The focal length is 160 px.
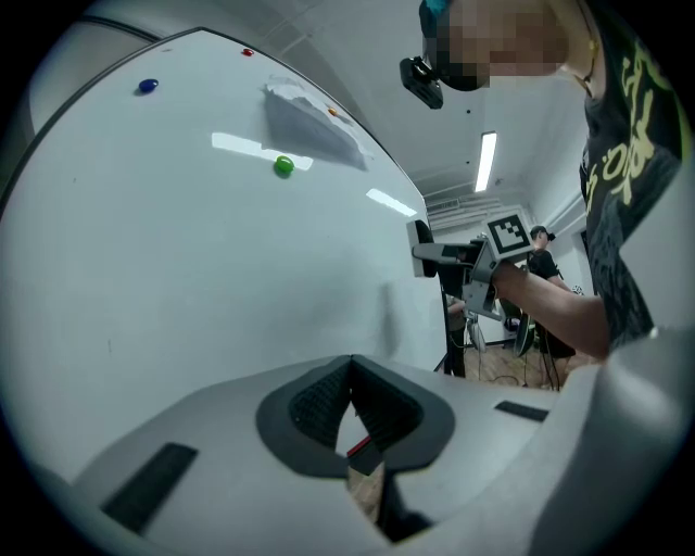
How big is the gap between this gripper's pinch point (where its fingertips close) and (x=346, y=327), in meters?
0.14

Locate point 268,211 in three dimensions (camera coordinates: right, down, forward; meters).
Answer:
(-0.102, -0.082, 0.188)

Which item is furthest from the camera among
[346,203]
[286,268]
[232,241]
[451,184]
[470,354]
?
[451,184]

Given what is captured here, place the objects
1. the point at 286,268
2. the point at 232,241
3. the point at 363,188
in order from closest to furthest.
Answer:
the point at 232,241
the point at 286,268
the point at 363,188

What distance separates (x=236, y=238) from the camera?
15.3 centimetres

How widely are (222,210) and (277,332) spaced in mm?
149

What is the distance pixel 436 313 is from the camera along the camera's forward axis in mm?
629

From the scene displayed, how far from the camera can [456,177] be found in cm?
307.8

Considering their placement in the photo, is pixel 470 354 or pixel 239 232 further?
pixel 470 354

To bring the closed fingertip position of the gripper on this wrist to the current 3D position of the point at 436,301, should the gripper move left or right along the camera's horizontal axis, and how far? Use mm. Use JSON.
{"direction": "right", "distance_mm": 370}

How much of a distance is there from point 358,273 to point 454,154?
3.86 metres

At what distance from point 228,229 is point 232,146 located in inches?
4.96

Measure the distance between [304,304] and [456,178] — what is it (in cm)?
453.2

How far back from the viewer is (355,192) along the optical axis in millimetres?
351

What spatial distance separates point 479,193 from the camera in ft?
10.40

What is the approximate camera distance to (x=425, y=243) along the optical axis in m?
0.28

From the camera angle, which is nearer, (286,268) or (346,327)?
(286,268)

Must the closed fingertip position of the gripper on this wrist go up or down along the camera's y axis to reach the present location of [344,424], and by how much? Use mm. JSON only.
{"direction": "down", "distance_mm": 166}

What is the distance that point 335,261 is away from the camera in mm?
258

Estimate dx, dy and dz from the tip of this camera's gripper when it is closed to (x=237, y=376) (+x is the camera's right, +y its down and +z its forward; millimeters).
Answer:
(-116, 44, 16)

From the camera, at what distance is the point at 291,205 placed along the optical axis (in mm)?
215

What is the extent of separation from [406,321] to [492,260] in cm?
26.1

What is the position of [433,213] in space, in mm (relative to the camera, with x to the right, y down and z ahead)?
(2215, -1642, 3852)

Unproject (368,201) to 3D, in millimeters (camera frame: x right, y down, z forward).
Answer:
(49, -186, 385)

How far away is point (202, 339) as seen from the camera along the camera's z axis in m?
0.11

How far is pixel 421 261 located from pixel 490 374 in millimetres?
2572

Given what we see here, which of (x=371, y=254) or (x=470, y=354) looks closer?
(x=371, y=254)
